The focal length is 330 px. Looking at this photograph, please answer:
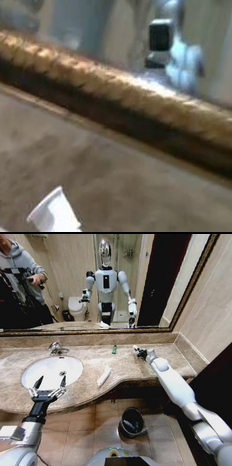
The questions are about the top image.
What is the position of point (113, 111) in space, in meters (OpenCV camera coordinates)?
(-0.004, -0.003, 0.345)

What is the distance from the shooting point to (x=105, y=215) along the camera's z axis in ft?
1.19

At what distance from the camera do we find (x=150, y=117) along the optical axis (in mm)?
337

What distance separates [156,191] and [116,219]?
49mm

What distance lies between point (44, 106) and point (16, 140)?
0.146 ft

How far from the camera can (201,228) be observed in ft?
1.16

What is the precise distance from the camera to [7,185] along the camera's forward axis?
371 millimetres

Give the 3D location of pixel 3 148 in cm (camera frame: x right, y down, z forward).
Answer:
(-12.9, 2.7, 36.7)

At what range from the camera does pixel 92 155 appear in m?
0.36

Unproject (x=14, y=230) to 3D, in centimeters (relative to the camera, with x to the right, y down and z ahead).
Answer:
(-12.0, 10.3, 37.7)

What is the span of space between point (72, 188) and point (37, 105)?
8.0 centimetres

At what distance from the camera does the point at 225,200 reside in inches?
13.77

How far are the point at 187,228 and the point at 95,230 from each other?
0.10 metres

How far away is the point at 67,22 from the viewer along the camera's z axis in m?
1.16

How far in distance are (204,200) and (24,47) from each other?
21.4cm

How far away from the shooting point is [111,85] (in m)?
0.33

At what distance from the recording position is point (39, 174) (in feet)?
1.20

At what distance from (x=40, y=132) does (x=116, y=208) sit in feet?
0.34
